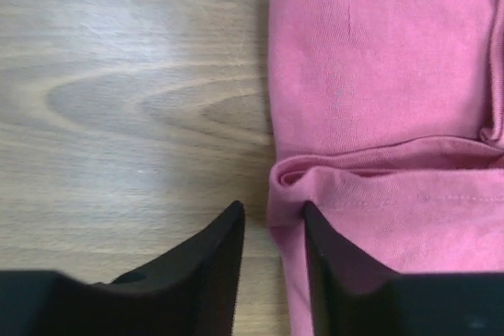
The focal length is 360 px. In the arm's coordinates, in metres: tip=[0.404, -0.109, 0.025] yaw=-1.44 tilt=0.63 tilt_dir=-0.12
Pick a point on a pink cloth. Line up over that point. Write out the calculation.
Pink cloth: pixel (425, 61)
Spot straight below the gripper: (273, 204)
Gap right in the image ≈ 0.063 m
Gap up in the image ≈ 0.057 m
Image right, in the arm's axes = (cos(yaw), sin(yaw)) = (cos(-1.44), sin(-1.44)) = (0.130, -0.991)
Image up, in the arm's axes = (-sin(yaw), cos(yaw)) = (0.991, 0.130)
Move = gap right × image right + gap up × image up = 0.063 × (0.130, -0.991) + 0.057 × (0.991, 0.130) = (0.065, -0.055) m
Target = tip + move = (0.404, -0.109) + (0.065, -0.055) = (0.469, -0.164) m
Distance to move = √(0.065² + (-0.055)²) = 0.085 m
Already lined up (within 0.02 m)? 0.085 ≥ 0.02, so no
